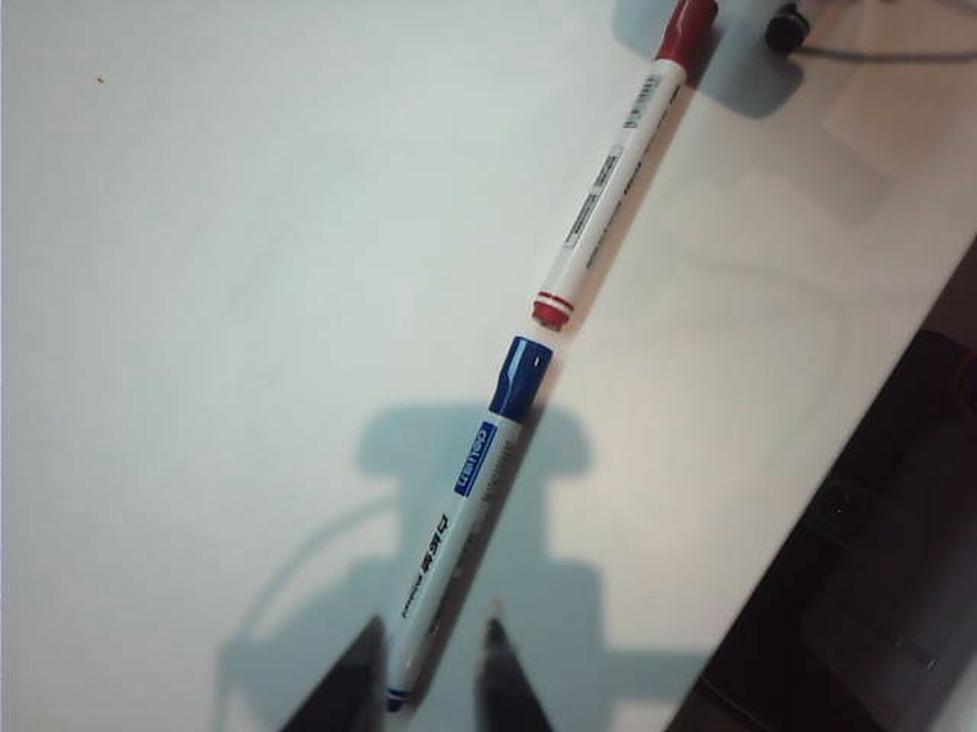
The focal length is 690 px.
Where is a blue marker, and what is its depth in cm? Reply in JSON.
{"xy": [477, 487], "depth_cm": 24.7}
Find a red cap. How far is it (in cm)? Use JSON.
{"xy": [683, 41], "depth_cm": 26.6}
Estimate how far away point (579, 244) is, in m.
0.259
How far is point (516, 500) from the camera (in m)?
0.260
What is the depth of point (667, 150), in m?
0.274
